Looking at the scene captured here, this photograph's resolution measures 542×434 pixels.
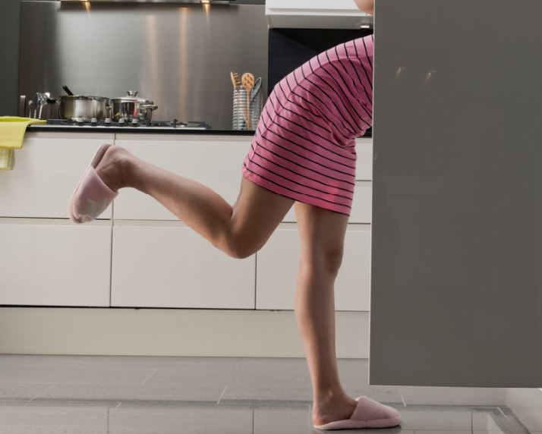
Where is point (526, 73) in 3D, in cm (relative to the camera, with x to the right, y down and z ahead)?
(44, -25, 121)

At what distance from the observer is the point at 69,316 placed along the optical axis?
2.86 metres

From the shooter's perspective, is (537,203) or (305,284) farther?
(305,284)

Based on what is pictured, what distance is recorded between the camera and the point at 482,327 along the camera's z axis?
4.03 feet

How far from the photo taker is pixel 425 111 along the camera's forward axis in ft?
3.98

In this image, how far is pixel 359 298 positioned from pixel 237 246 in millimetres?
1284

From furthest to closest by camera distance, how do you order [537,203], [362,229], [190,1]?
[190,1] → [362,229] → [537,203]

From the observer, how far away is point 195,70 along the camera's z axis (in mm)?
3572

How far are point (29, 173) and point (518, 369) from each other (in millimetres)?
2168

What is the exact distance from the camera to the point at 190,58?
3.58 metres

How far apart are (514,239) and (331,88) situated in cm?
57

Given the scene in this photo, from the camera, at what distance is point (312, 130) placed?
5.26 feet

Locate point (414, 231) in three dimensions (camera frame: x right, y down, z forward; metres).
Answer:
(0.25, 0.02, 1.22)

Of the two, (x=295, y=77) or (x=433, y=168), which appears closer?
(x=433, y=168)

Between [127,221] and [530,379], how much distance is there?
1921mm

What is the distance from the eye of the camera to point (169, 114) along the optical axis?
357cm

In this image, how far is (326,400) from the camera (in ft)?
5.76

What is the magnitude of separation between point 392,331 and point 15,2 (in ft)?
10.0

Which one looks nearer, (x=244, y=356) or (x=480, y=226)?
(x=480, y=226)

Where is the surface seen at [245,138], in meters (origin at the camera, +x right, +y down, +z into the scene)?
(-0.10, -0.31, 2.82)

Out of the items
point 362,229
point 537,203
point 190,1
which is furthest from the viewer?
point 190,1

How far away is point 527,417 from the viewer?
6.05ft

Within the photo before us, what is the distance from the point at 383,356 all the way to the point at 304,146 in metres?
0.55
